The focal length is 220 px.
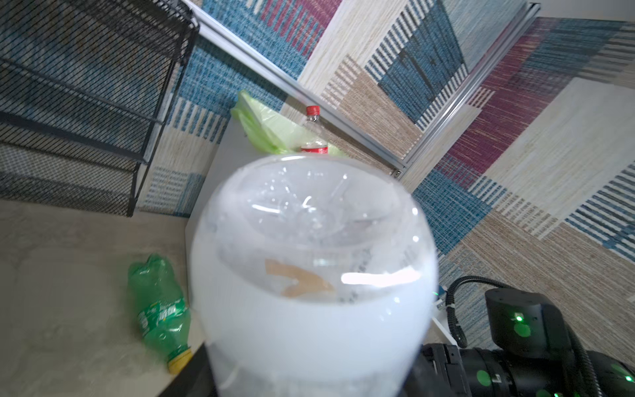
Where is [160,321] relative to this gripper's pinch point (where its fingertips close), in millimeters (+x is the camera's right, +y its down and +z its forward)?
(-197, 116, 212)

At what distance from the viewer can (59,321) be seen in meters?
0.285

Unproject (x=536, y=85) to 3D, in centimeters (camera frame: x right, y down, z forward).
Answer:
(66.2, -28.1, 63.2)

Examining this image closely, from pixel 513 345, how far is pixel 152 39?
0.642m

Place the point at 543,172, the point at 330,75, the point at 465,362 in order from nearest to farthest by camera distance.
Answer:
1. the point at 465,362
2. the point at 330,75
3. the point at 543,172

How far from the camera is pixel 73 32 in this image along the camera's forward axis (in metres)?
0.317

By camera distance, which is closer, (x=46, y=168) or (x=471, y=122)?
(x=46, y=168)

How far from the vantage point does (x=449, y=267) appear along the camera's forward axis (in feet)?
2.314

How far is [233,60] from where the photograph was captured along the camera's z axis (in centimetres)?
43.2

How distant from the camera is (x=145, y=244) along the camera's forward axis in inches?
17.05

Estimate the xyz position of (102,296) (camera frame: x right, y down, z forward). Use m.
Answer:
(-0.302, 0.146, 0.331)

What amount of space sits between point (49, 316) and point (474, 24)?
1048 mm

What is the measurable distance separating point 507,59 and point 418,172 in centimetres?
40.9

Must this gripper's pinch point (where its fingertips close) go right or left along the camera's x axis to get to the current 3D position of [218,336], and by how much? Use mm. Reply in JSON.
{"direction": "left", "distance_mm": 22}

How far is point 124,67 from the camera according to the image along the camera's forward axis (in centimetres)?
36.1

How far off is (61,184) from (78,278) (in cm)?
15.4

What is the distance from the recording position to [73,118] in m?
0.371

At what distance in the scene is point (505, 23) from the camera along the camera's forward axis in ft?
2.202

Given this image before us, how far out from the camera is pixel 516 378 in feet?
0.897

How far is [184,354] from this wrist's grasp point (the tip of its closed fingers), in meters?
0.315

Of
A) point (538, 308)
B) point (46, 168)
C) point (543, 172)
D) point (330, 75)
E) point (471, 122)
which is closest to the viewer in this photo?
point (538, 308)

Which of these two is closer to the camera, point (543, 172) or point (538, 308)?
point (538, 308)

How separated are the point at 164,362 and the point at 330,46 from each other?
60.8cm

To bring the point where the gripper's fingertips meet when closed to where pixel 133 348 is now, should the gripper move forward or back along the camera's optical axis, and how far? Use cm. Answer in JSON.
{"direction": "forward", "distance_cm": 21.2}

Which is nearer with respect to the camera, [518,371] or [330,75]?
[518,371]

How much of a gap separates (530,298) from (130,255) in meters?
0.618

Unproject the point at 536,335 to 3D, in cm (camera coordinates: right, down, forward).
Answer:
(27.9, 16.2, 26.7)
